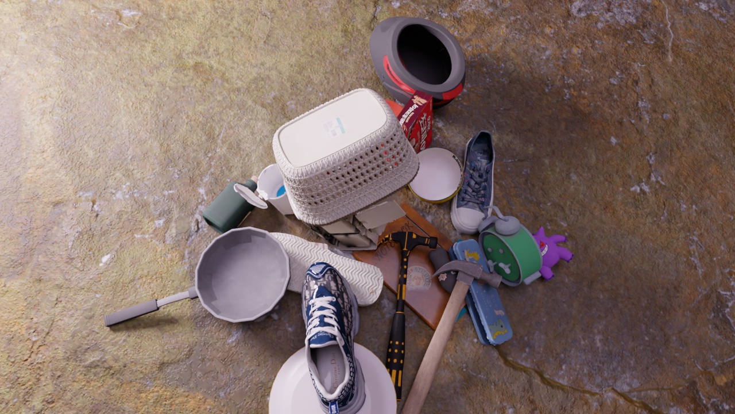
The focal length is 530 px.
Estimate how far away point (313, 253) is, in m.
0.993
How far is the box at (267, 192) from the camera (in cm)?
101.9
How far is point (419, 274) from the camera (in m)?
1.058
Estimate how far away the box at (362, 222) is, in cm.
99.7
